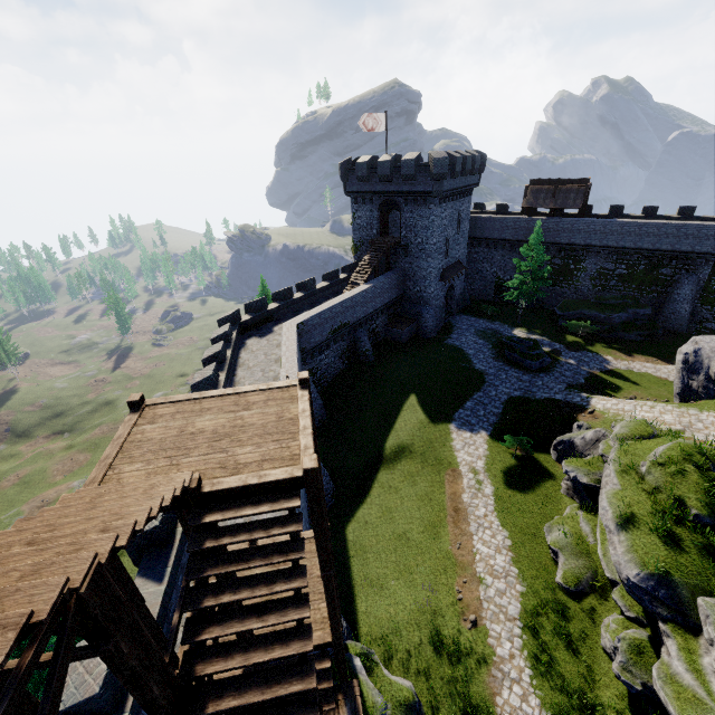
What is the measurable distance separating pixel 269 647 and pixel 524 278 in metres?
38.8

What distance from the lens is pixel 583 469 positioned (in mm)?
18078

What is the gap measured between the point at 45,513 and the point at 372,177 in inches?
1440

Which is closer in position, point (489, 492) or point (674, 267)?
point (489, 492)

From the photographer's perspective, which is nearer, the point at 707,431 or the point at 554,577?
the point at 554,577

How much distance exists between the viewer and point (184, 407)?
8.24m

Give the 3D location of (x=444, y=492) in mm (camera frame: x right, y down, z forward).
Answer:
(5158, 8020, 21297)

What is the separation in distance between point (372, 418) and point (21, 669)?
26.0 metres

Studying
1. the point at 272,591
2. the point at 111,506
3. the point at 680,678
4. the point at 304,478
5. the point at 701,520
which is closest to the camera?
the point at 111,506

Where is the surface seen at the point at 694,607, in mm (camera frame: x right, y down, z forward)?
(10519, 7797, 11164)

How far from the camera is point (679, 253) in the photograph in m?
35.1

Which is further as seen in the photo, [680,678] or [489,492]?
[489,492]

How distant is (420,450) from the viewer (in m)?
24.4

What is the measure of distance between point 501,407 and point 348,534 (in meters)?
14.4

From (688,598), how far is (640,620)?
2674 mm

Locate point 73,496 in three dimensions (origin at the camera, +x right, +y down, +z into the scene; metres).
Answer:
(-4.32, 2.12, 5.44)

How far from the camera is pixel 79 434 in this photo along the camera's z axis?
64.4 meters

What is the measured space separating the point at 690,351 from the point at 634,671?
19.4 meters

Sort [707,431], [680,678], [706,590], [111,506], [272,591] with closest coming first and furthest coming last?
[111,506]
[272,591]
[680,678]
[706,590]
[707,431]

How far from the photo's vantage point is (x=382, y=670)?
533 inches

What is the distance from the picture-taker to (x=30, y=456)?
58.5 m

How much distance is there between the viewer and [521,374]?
30219mm

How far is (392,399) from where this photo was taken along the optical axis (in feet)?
96.1
